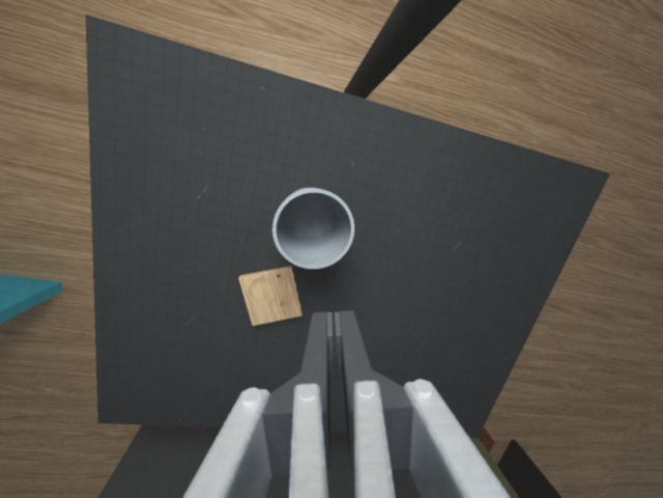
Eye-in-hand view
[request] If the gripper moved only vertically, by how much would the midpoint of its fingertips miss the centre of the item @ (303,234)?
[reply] 0.2 inches
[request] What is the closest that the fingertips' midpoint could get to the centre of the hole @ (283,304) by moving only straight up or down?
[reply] 5.8 inches
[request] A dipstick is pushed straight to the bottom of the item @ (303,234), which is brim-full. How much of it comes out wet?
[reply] 3.9 inches
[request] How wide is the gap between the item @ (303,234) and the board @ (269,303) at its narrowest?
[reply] 1.7 inches
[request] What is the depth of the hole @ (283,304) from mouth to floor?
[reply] 0.2 inches
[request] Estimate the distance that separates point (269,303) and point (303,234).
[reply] 4.9 inches
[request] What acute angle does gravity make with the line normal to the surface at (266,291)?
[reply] 1 deg
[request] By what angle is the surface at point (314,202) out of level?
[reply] 0 deg
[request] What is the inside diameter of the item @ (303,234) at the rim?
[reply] 3.4 inches
